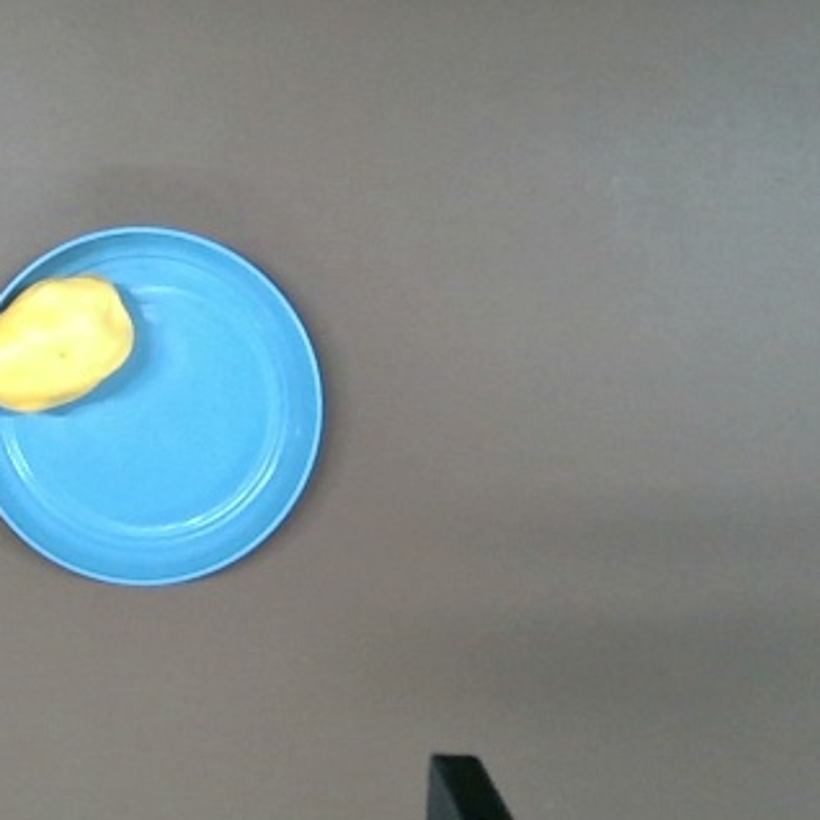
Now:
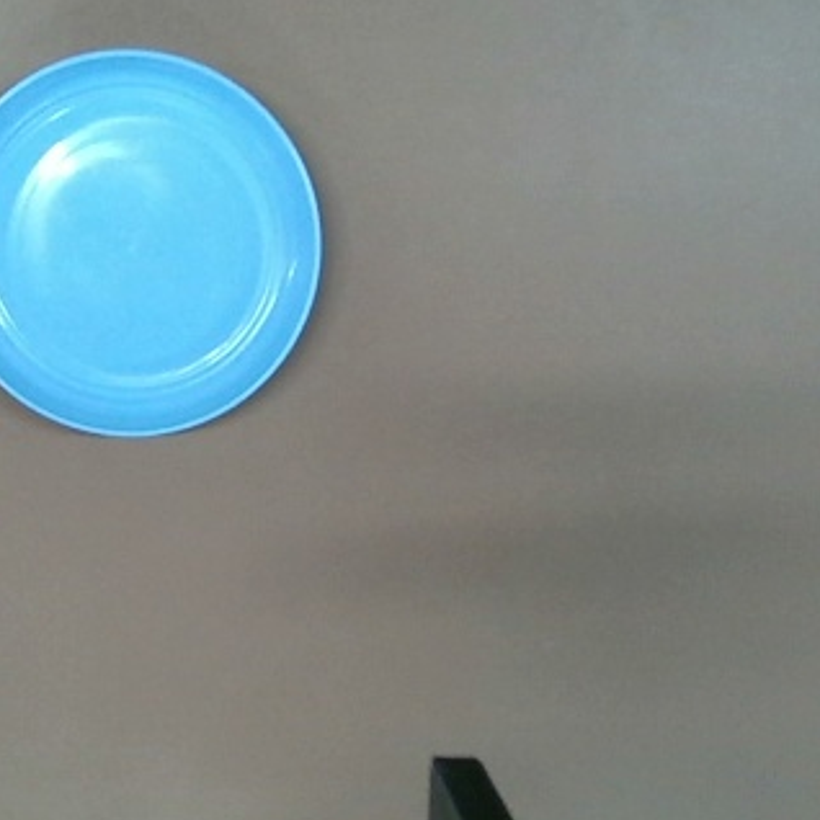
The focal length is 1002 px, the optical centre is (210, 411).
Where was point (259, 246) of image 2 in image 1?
[264, 406]
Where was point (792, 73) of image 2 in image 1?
[776, 255]
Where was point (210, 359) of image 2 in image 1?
[215, 512]
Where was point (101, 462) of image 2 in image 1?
[109, 607]
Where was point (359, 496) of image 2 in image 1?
[359, 649]
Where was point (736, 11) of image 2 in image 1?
[719, 198]
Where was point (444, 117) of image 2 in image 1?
[442, 290]
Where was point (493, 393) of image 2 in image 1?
[491, 552]
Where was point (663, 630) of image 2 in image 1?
[667, 796]
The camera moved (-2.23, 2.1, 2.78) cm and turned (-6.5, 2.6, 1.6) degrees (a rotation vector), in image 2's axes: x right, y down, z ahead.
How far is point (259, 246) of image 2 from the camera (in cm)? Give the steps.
Same point in image 1: (264, 406)
Lens distortion: small
Corrected for the turn = (264, 406) rotated by (6.5, -2.6, -1.6) degrees = (217, 291)
Disparity in y = 291 − 246 = 45 px
Pixels from centre = 291 − 411 = -120 px
Depth = (focal length × move down − pixels from centre × move ahead) ÷ disparity = (1002 × 2.1 − (-120) × 2.78) ÷ 45 = (2104.2 − (-333.6)) ÷ 45 = 2437.8 ÷ 45 = 54.2 cm
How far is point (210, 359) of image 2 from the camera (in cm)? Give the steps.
Same point in image 1: (215, 512)
Lens distortion: small
Corrected for the turn = (215, 512) rotated by (6.5, -2.6, -1.6) degrees = (171, 398)
Disparity in x = 171 − 210 = -39 px
Pixels from centre = 171 − 210 = -39 px
Depth = (focal length × move right − pixels from centre × move ahead) ÷ disparity = (1002 × (-2.23) − (-39) × 2.78) ÷ (-39) = (-2234.46 − (-108.42)) ÷ (-39) = -2126.04 ÷ (-39) = 54.5 cm
